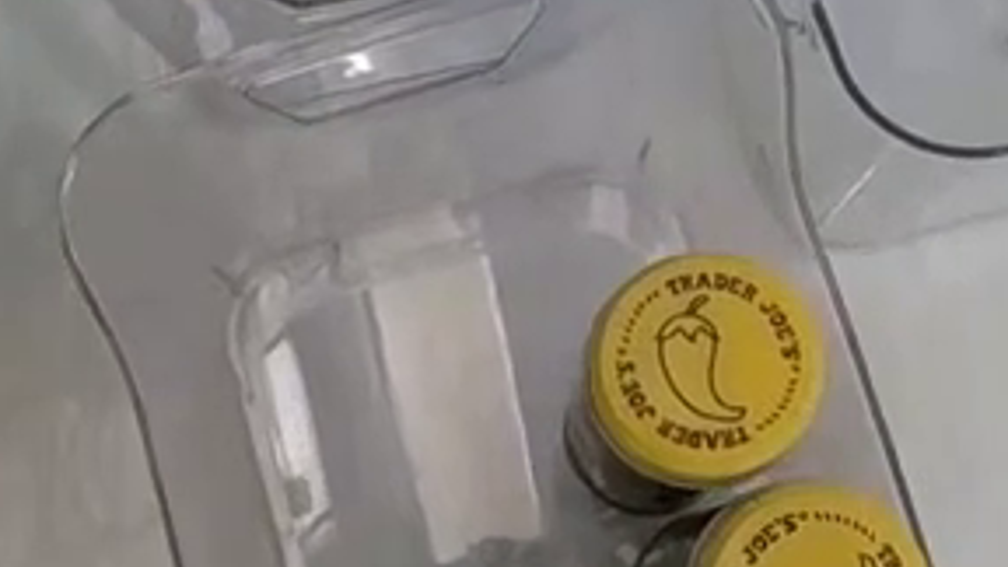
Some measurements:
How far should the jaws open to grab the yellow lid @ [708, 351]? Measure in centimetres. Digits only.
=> 4.9
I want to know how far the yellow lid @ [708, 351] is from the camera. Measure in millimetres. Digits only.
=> 238
